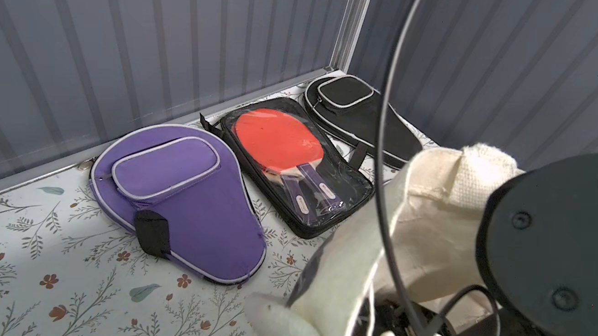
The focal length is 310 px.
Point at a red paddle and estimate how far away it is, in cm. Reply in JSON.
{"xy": [276, 139], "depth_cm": 54.2}
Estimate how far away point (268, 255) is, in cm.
44.0
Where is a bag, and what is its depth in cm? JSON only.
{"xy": [167, 182], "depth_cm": 44.1}
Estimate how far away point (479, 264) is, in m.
0.118
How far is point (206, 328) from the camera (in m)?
0.363
